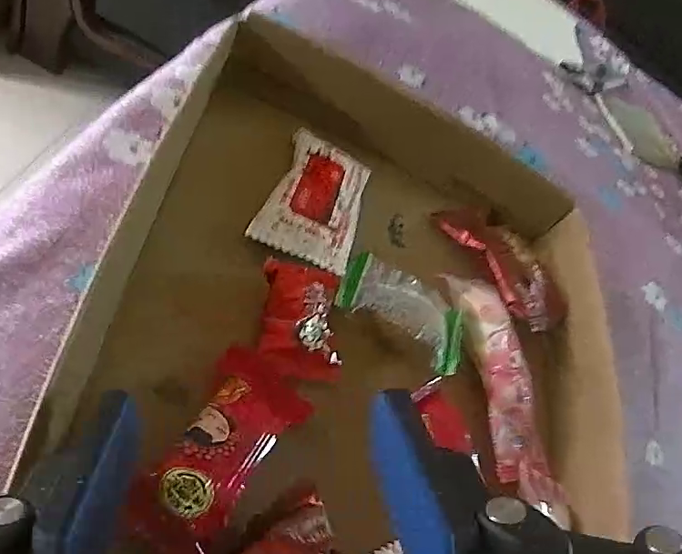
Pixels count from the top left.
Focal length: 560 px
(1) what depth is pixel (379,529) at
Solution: 17.1 centimeters, roughly.
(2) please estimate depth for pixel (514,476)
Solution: That's 19.8 centimeters.
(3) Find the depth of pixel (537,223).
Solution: 29.9 centimeters or so.
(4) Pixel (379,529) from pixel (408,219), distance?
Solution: About 14.3 centimeters, straight-line.
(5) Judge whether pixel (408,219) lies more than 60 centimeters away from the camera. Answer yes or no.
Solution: No
